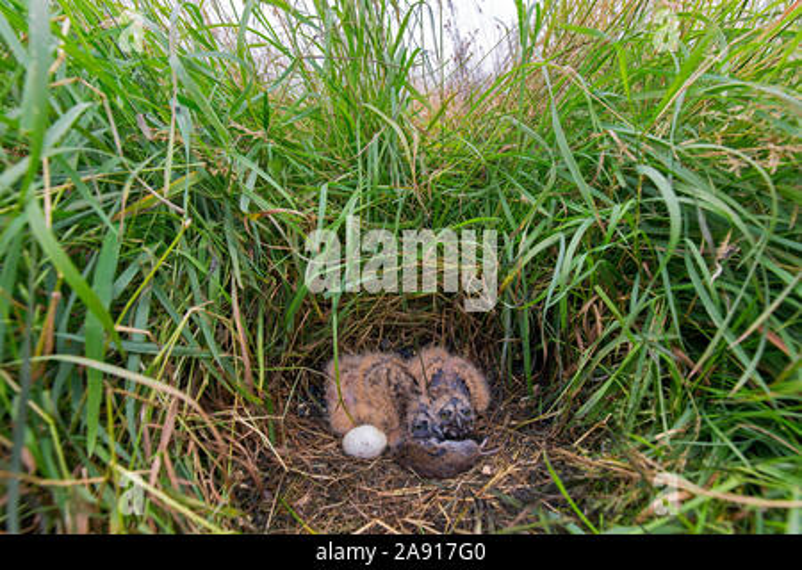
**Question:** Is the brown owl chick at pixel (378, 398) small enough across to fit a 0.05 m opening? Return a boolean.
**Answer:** false

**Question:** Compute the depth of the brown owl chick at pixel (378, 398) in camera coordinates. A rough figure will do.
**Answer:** The brown owl chick at pixel (378, 398) sits about 48 cm away.

